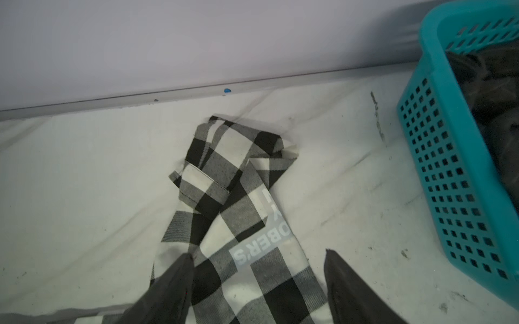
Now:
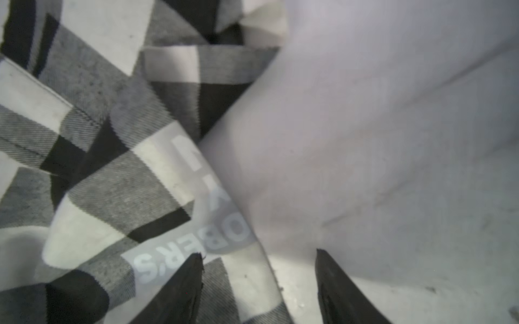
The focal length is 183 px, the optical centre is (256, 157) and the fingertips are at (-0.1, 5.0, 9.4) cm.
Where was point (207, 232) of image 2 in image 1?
[271, 232]
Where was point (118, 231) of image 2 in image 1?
[232, 234]
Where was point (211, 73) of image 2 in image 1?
[274, 166]
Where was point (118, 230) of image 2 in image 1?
[233, 234]
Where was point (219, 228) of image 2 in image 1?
[277, 230]
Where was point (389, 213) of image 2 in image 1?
[346, 215]
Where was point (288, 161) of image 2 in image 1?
[303, 198]
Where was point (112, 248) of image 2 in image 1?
[227, 245]
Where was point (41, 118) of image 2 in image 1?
[201, 186]
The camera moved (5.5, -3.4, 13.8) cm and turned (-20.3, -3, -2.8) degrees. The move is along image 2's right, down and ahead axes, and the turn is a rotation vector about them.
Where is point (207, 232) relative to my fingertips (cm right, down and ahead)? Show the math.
In image 1: (271, 232)
Lens distortion: small
Without the rotation = (271, 232) rotated by (20.3, 3, 2.8) degrees = (277, 164)
Parallax in x = 277 - 207 = 70 px
Pixels from centre = 277 - 256 = 21 px
Depth = (focal length × move right - pixels from centre × move ahead) / parallax = (183 × 5.5 - 21 × 13.8) / 70 = (1006.5 - 289.8) / 70 = 716.7 / 70 = 10.2 cm
Right of the camera ≈ -2.8 cm
Down from the camera ≈ 4.0 cm
From the fingertips = (right, down, depth) - fingertips = (-2.8, 4.0, 10.2) - (-0.1, 5.0, 9.4) = (-2.7, -1.0, 0.8) cm
Between the fingers? maybe
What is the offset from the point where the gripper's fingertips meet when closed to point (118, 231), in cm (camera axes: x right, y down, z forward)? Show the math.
In image 1: (232, 234)
Lens distortion: small
Without the rotation = (232, 234) rotated by (20.3, 3, 2.8) degrees = (241, 164)
Parallax in x = 241 - 118 = 123 px
Pixels from centre = 241 - 256 = -15 px
Depth = (focal length × move right - pixels from centre × move ahead) / parallax = (183 × 5.5 - (-15) × 13.8) / 123 = (1006.5 - (-207)) / 123 = 1213.5 / 123 = 9.9 cm
Right of the camera ≈ -7.5 cm
Down from the camera ≈ 3.8 cm
From the fingertips = (right, down, depth) - fingertips = (-7.5, 3.8, 9.9) - (-0.1, 5.0, 9.4) = (-7.4, -1.2, 0.5) cm
Between the fingers? no
